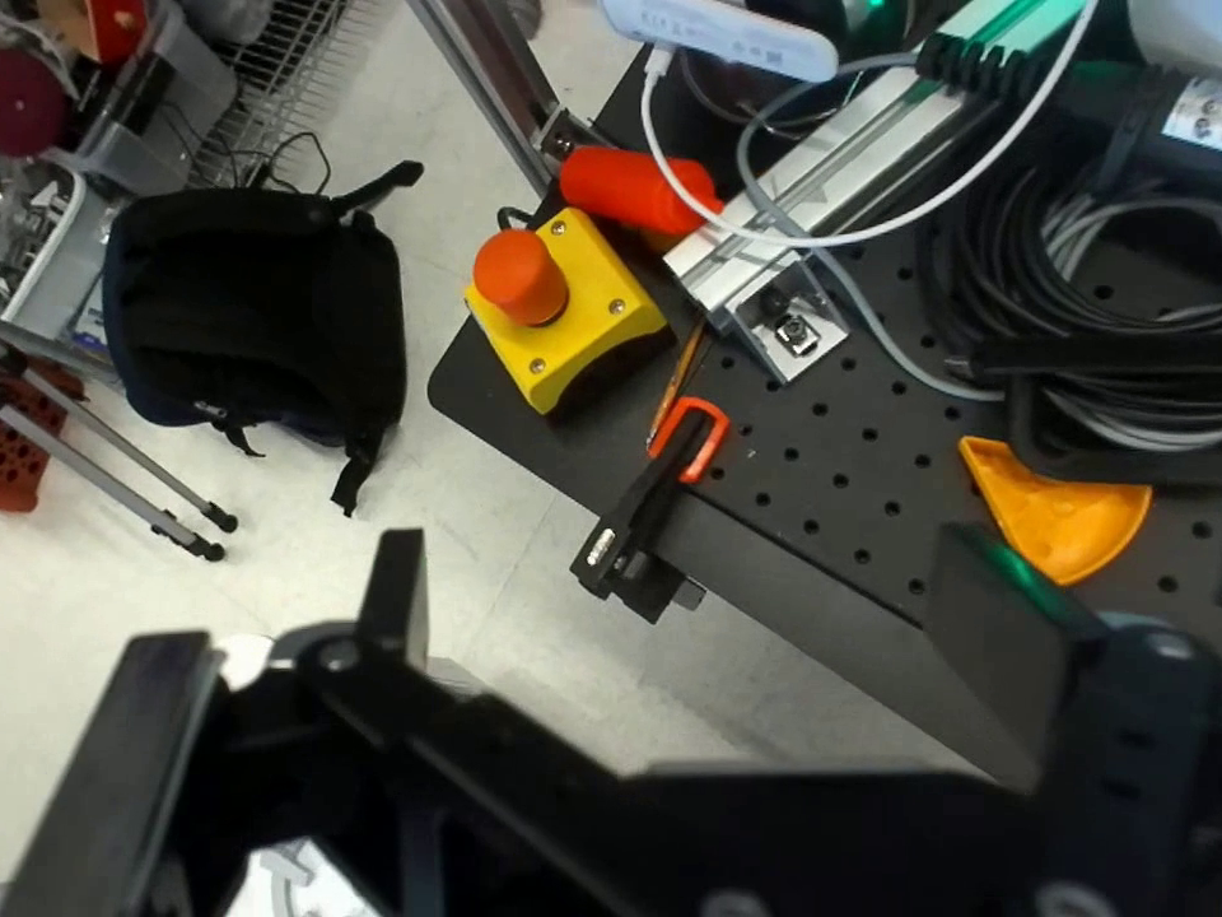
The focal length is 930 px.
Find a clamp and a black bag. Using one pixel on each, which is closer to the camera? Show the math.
Clamp: pixel (620, 571), depth: about 46.5 cm
Black bag: pixel (252, 282), depth: about 132.5 cm
Compare the depths: 46.5 < 132.5
Closer: clamp
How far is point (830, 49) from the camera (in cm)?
40.2
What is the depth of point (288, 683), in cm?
11.5
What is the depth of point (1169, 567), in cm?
39.7
